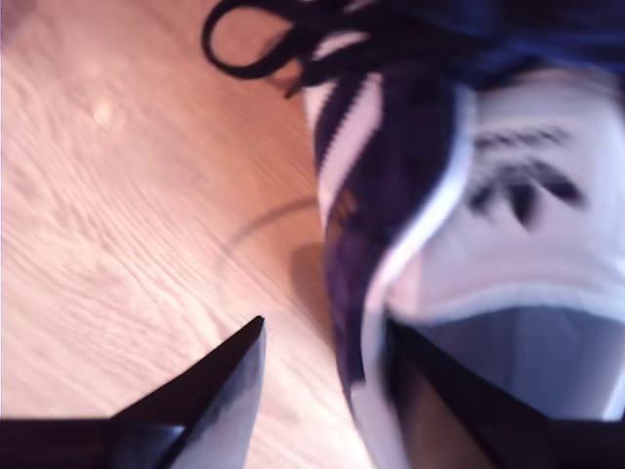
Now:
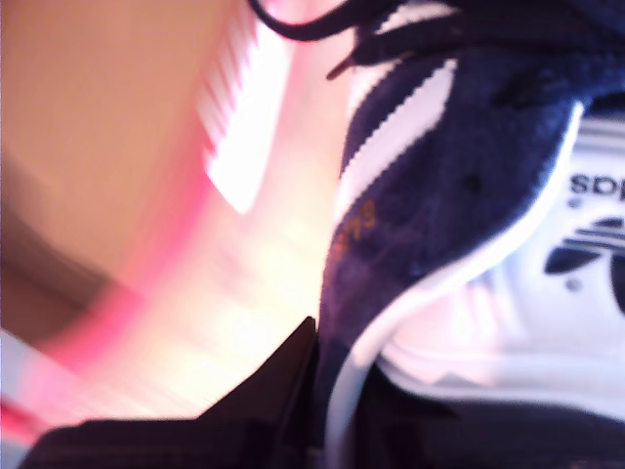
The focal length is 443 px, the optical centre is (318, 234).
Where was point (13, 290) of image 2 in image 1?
out of view
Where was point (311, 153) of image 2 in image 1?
out of view
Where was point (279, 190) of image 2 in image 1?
out of view
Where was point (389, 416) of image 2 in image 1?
on the gripper
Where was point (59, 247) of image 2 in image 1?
out of view
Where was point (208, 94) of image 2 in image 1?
out of view
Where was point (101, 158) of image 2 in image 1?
out of view
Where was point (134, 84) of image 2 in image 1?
out of view
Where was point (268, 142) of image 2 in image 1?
out of view
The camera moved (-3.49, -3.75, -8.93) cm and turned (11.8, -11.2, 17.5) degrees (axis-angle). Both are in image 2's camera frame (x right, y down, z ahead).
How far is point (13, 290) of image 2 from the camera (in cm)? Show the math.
Same point in image 1: out of view, so can't triangulate
Depth ≈ 28.9 cm
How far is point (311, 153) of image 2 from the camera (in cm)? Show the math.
Same point in image 1: out of view, so can't triangulate
Depth ≈ 26.9 cm
